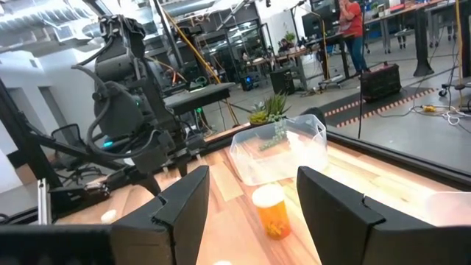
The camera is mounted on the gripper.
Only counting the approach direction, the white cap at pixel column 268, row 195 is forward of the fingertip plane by 19.3 cm.
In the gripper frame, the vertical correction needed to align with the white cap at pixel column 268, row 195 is 14.7 cm down.
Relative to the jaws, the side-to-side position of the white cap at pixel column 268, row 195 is 3.9 cm to the right.
